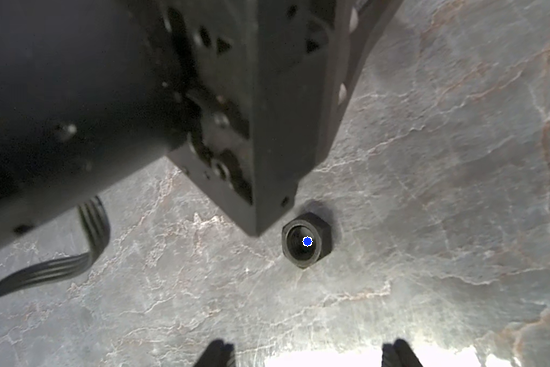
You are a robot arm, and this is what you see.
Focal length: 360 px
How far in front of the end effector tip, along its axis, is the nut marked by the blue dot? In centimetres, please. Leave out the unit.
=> 7.1
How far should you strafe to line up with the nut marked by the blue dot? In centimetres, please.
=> right 0.1
